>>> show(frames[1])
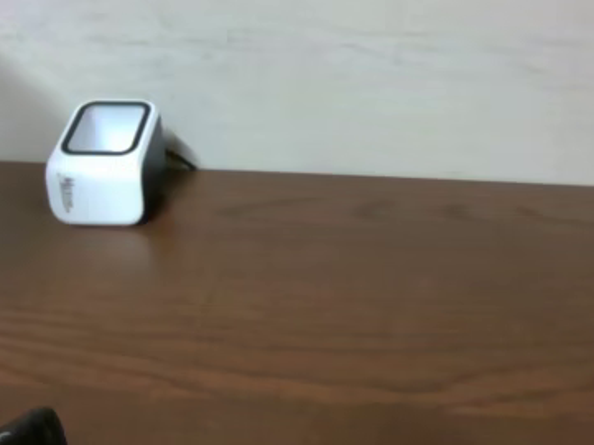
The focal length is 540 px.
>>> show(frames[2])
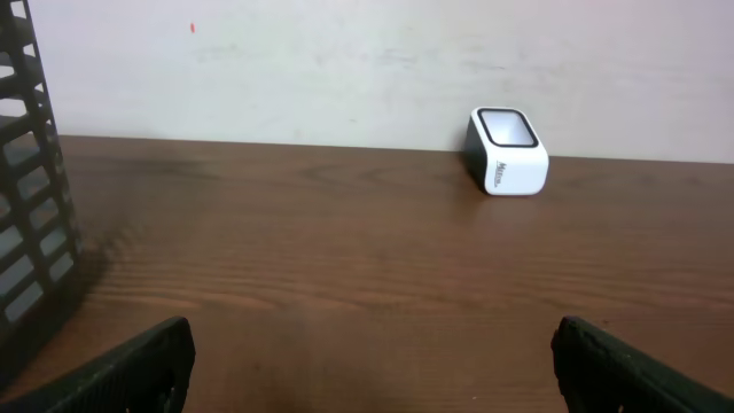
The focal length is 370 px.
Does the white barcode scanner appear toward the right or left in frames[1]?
left
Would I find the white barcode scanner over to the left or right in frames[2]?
right
